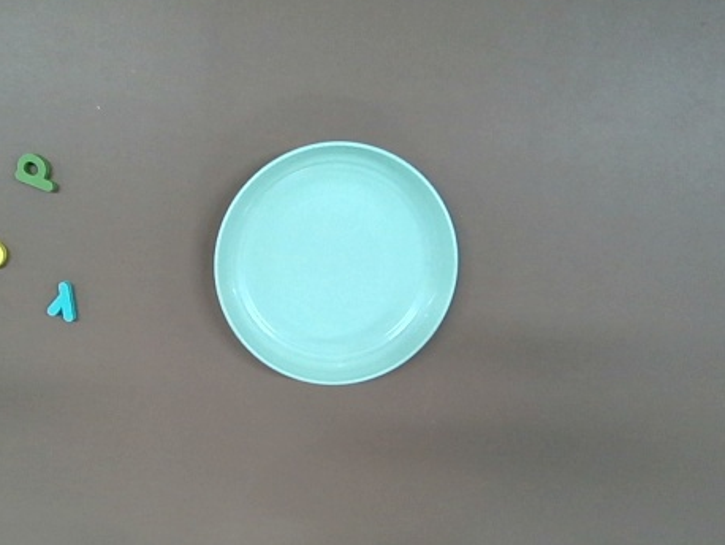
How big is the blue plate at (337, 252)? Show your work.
True size ≈ 19.8 cm
Edges: (335, 143), (335, 384)
Apparent size = 384 − 143 = 241 px
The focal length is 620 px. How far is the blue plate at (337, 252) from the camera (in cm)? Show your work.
Depth = focal length × true size / apparent size = 620 × 19.8 / 241 = 50.9 cm
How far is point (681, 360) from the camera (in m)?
0.54
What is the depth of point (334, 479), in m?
0.59
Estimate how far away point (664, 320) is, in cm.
53.4
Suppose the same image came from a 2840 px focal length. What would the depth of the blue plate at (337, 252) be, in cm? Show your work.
Depth = focal length × true size / apparent size = 2840 × 19.8 / 241 = 233.3 cm
